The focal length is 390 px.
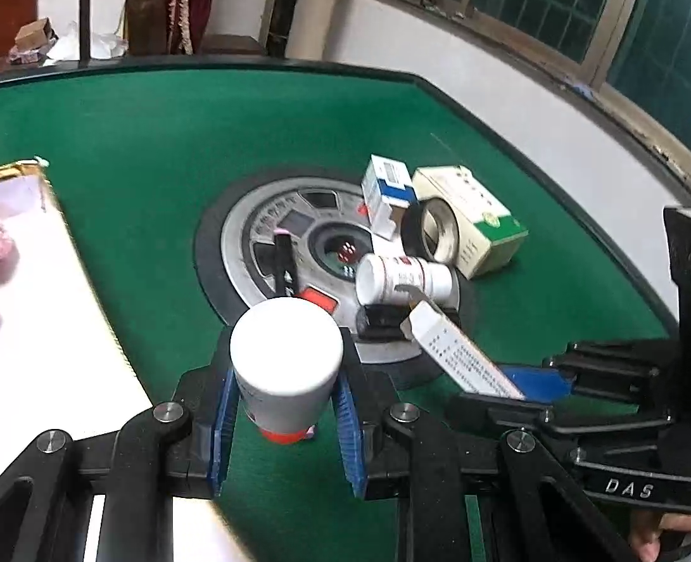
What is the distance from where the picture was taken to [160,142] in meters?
0.333

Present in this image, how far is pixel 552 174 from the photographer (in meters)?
1.210

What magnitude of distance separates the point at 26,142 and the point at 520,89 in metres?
1.455

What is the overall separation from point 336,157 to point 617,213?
1118 millimetres

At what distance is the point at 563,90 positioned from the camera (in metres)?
1.070

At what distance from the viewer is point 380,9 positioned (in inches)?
62.84

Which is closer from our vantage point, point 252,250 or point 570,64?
point 252,250

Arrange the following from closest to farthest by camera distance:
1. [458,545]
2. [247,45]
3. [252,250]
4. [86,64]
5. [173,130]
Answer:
[458,545] < [252,250] < [173,130] < [86,64] < [247,45]

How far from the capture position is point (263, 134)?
0.395 meters

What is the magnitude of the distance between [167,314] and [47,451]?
6.69 inches

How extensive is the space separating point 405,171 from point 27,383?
338 millimetres

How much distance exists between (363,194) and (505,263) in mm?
154

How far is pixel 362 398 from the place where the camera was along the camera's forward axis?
0.090 m

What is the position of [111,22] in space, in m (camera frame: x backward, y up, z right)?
(-1.435, 1.353, -1.177)

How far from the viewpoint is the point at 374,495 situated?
0.073 m

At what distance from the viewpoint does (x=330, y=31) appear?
73.99 inches

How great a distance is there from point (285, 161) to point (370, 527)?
322 mm

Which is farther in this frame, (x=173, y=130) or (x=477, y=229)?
(x=173, y=130)

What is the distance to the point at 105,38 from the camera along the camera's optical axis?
137.5 centimetres

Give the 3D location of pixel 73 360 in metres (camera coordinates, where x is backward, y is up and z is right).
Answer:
(-0.172, -0.047, -0.145)

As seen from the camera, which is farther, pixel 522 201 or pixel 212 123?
pixel 522 201

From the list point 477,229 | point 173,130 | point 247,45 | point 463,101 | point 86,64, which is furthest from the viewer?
point 247,45

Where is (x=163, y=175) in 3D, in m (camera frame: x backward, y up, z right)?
(-0.301, 0.090, -0.156)
